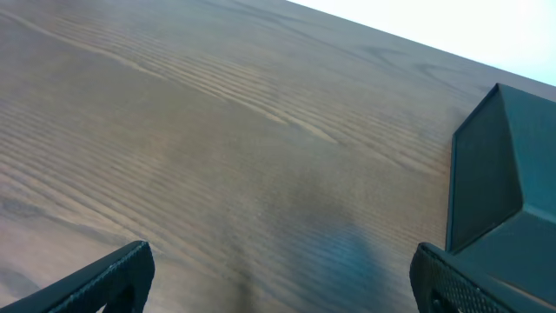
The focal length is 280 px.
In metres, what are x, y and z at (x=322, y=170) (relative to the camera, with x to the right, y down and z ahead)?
(0.043, 0.014, 0.290)

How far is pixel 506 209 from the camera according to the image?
0.198 meters

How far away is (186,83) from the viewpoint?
34.6 centimetres

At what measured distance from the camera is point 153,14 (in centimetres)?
44.7

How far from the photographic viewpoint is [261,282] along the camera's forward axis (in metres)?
0.210

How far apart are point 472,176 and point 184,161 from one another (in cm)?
27.5

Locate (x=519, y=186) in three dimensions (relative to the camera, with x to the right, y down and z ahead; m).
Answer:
(0.167, 0.021, 0.195)

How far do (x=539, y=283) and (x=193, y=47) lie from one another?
0.455 metres

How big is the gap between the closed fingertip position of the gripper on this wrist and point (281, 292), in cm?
13.0

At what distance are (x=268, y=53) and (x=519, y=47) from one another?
447 mm

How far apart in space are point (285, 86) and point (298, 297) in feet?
0.848

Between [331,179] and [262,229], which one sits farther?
[331,179]

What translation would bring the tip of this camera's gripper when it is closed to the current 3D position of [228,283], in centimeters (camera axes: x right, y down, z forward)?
(-3.7, 5.9, 11.0)

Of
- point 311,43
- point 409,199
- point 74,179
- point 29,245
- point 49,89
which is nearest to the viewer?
point 29,245

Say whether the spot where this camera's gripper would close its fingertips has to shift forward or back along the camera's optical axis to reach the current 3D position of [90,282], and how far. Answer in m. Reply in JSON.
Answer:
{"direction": "back", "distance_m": 0.029}

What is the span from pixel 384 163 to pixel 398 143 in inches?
1.70

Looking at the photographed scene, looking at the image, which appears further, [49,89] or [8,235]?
[49,89]

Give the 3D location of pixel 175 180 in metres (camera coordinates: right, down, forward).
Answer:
(-0.095, 0.021, 0.255)

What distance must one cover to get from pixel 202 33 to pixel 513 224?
439 mm

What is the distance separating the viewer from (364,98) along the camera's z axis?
38.5cm

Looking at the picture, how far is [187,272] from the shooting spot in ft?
0.676

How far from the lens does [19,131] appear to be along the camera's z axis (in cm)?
26.3

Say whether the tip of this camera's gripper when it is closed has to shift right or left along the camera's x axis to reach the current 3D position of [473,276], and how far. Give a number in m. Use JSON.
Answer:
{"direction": "right", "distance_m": 0.049}

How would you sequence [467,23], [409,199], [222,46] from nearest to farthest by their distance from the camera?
[409,199], [222,46], [467,23]

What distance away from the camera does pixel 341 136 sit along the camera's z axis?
32.8cm

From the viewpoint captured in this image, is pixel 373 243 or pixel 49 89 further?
pixel 49 89

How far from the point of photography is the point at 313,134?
32.3 cm
